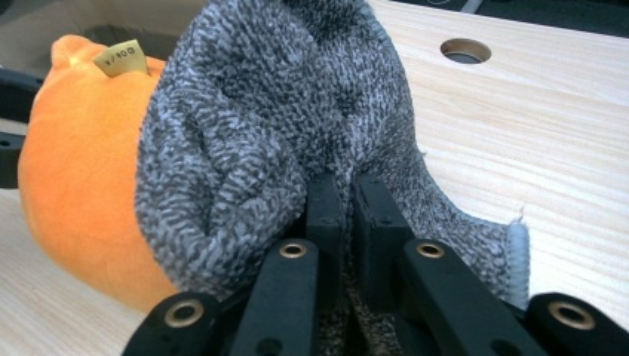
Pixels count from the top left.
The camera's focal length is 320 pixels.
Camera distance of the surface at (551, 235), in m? about 0.200 m
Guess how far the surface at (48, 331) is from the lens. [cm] about 17.8 cm
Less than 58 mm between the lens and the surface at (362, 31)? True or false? false
